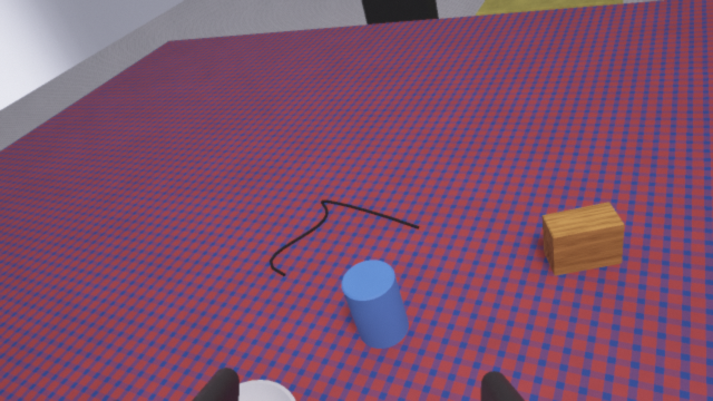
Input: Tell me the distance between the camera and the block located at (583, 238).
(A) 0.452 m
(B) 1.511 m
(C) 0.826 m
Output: (A)
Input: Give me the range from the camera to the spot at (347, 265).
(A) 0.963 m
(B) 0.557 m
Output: (B)
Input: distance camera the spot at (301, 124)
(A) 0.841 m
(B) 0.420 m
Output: (A)
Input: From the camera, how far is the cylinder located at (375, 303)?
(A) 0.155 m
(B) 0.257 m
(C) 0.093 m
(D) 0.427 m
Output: (D)
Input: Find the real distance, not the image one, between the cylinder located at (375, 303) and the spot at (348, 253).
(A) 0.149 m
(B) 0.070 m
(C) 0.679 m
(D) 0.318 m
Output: (A)
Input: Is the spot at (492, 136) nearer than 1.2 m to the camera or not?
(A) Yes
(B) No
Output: (A)
